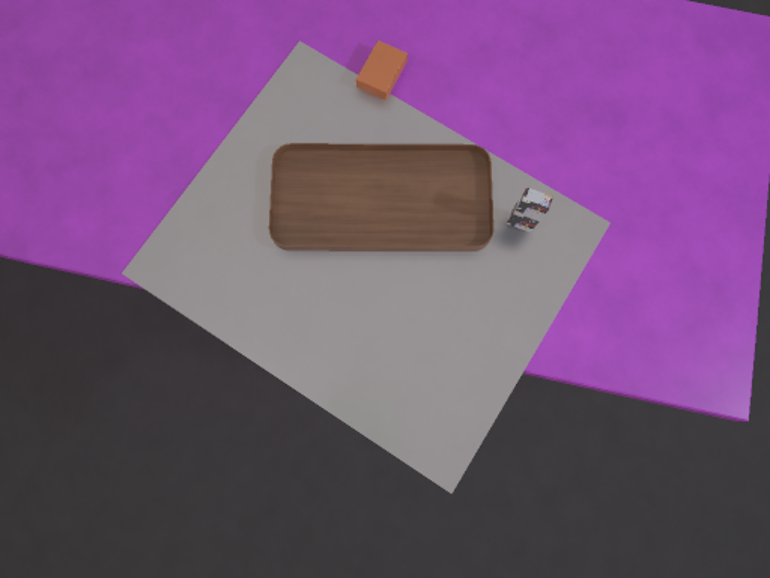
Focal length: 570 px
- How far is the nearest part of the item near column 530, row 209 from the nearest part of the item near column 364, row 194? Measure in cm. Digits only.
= 2
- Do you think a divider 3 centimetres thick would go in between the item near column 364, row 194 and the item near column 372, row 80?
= yes
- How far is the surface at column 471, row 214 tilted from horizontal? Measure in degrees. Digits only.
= 0
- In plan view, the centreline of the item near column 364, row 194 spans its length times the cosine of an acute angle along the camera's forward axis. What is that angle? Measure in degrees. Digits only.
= 89
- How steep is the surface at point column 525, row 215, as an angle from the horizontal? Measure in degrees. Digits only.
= 90
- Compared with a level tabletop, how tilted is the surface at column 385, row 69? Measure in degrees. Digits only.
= 1
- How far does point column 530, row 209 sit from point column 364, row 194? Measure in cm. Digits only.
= 20
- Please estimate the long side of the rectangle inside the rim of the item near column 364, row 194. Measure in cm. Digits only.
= 27
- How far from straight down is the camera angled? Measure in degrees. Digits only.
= 12
